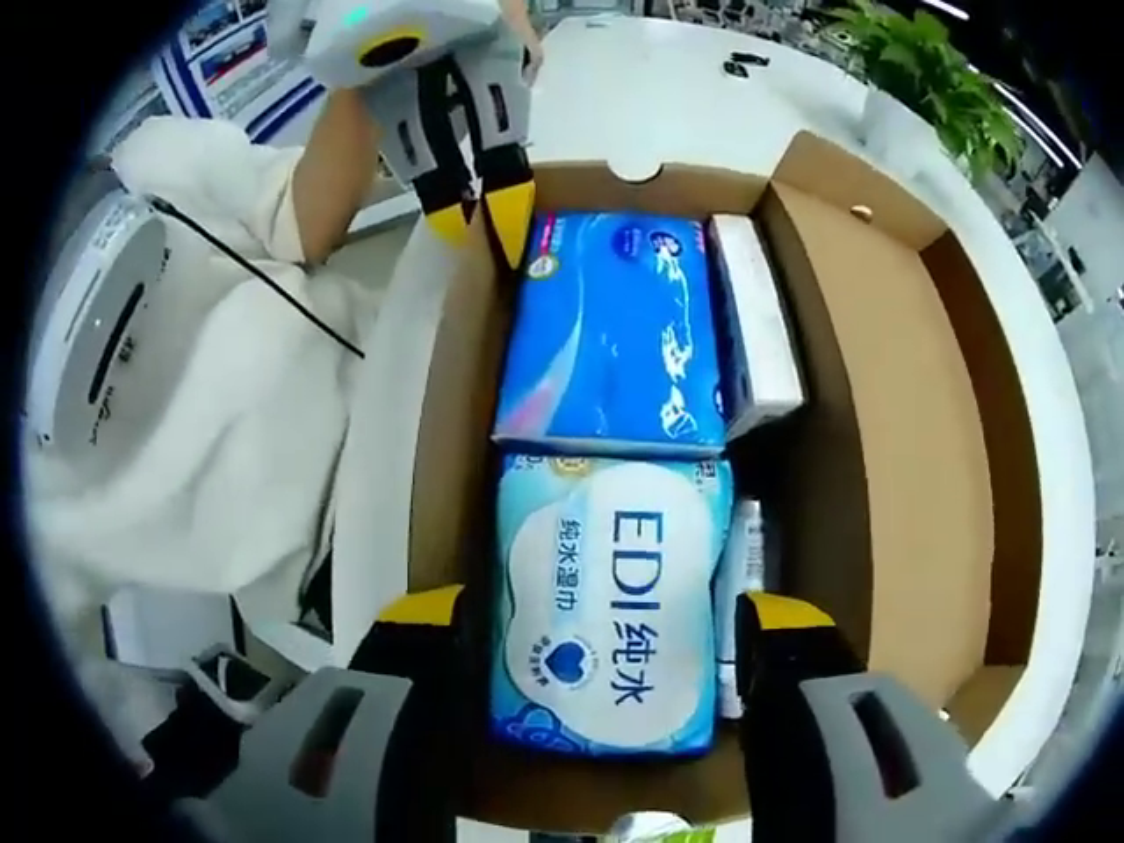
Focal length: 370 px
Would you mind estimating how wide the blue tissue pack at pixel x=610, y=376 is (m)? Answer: 0.092 m
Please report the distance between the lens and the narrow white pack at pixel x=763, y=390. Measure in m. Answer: Depth: 0.141 m.
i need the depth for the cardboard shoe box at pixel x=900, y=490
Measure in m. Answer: Somewhere near 0.104 m.
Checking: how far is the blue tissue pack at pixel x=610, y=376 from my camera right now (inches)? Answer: It's 6.0 in away.
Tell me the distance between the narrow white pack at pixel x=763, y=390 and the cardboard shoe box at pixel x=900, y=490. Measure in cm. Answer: Roughly 7.2 cm.
